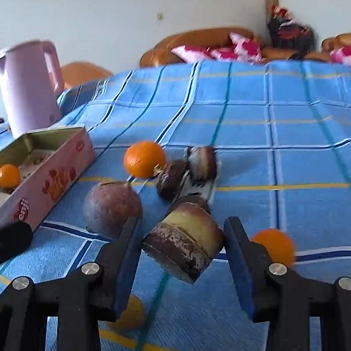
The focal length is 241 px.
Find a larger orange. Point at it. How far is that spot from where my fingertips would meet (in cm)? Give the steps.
Where the fingertips would meet: at (183, 226), depth ≈ 12.9 cm
Larger orange: at (144, 159), depth ≈ 25.1 cm
Ahead = object depth - fingertip depth = 25.1 - 12.9 = 12.2 cm
Right of the fingertips ≈ -4.0 cm
Down from the fingertips ≈ -3.7 cm
Distance = √(ahead² + right² + down²) = √(12.2² + (-4.0)² + (-3.7)²) = 13.4 cm
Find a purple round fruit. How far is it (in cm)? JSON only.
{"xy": [113, 210], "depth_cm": 16.9}
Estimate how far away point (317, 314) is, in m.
0.061
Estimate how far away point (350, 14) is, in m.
2.600
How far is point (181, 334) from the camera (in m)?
0.116
